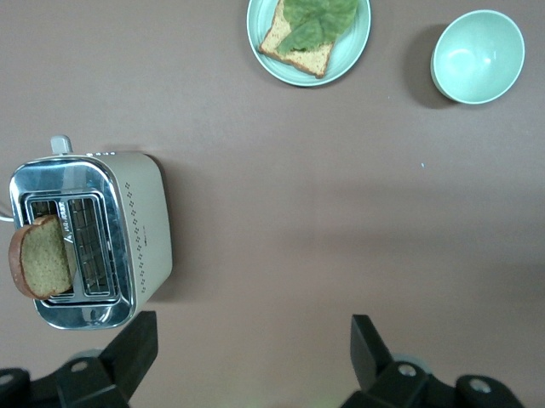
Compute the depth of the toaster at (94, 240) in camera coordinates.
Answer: 47.1 cm, roughly.
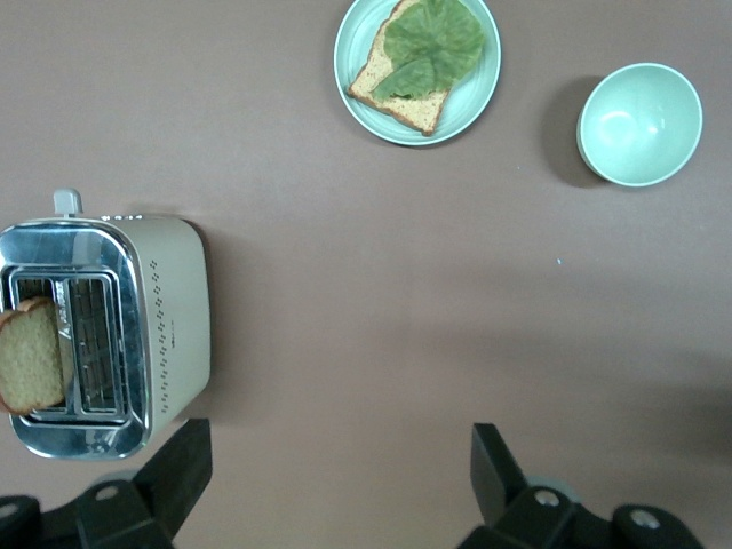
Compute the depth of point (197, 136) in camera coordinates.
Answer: 58.1 cm, roughly.
